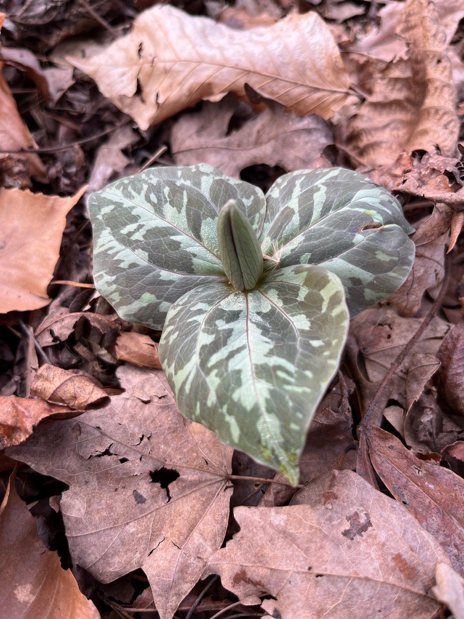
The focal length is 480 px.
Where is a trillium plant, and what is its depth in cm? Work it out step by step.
Position in the image: (249, 288)
Edges: (88, 206), (346, 335)
Size in pixels = sqrt((346 - 88)^2 + (335 - 206)^2) = 288 px
True size: about 11.5 cm
Depth = focal length * true size / size in pixels = 480 * 11.5 / 288 = 19.2 cm
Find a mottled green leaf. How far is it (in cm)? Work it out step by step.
Position in the image: (257, 358)
Edges: (216, 432), (309, 265)
Size in pixels = sqrt((309 - 216)^2 + (432 - 265)^2) = 191 px
True size: about 6.6 cm
Depth = focal length * true size / size in pixels = 480 * 6.6 / 191 = 16.6 cm
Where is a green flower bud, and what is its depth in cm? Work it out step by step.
Position in the image: (239, 247)
Edges: (228, 201), (249, 289)
Size in pixels = sqrt((249 - 228)^2 + (289 - 201)^2) = 90 px
True size: about 3.4 cm
Depth = focal length * true size / size in pixels = 480 * 3.4 / 90 = 18.1 cm
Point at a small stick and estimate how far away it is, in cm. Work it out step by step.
Position in the image: (406, 351)
Edges: (357, 435), (450, 271)
Size in pixels = sqrt((450 - 357)^2 + (435 - 271)^2) = 189 px
True size: about 8.5 cm
Depth = focal length * true size / size in pixels = 480 * 8.5 / 189 = 21.6 cm
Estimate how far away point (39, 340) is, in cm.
24.3
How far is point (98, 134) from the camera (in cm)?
30.8
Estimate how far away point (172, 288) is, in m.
0.210
